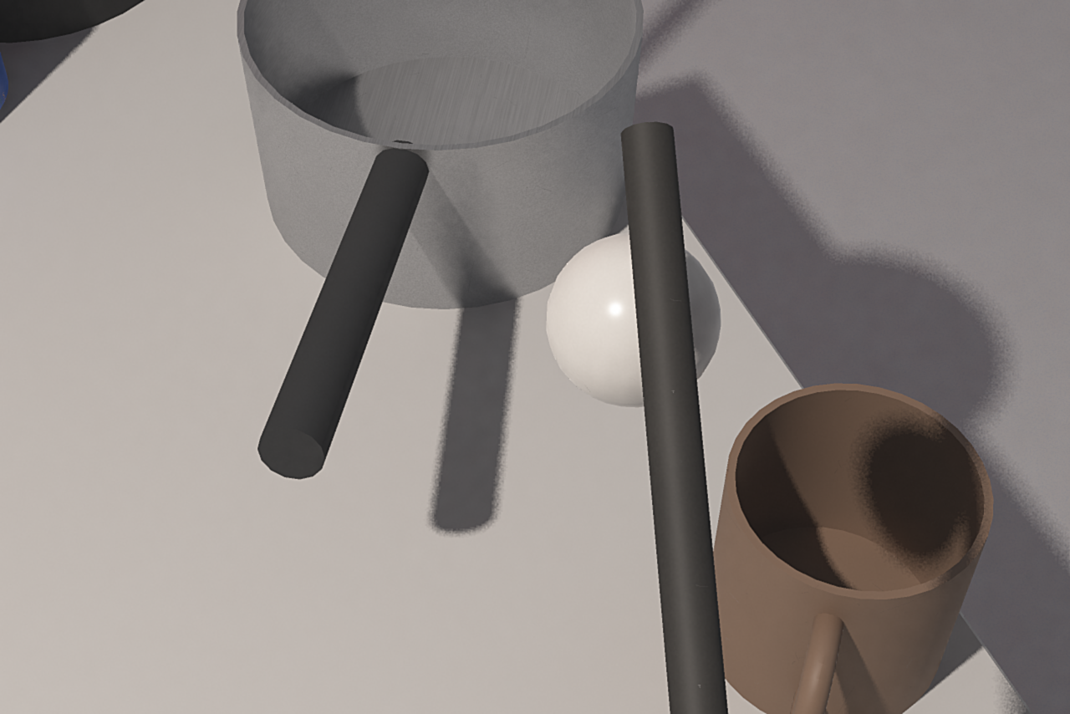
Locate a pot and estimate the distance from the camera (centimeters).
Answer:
[463,193], 68.6 centimeters

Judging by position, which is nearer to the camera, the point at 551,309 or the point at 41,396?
the point at 551,309

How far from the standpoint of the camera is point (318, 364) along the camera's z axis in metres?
0.564

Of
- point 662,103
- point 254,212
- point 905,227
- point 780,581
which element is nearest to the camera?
point 780,581

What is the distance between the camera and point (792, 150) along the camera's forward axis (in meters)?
1.909

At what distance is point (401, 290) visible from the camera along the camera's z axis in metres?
0.733

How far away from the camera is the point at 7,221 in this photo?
77.1 cm

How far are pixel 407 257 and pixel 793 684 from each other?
0.242 m

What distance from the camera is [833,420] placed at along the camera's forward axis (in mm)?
614

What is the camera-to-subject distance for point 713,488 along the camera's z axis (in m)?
0.681

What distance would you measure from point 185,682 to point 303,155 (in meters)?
0.215

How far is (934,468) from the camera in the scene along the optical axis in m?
0.608

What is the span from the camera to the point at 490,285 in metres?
0.733

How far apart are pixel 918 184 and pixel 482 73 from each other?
1133 mm

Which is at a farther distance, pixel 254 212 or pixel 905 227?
pixel 905 227

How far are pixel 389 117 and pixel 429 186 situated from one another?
0.141 meters

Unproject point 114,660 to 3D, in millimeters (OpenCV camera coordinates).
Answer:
(-153, 110, 628)

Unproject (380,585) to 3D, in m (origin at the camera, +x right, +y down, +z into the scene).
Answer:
(-0.058, 0.086, 0.650)
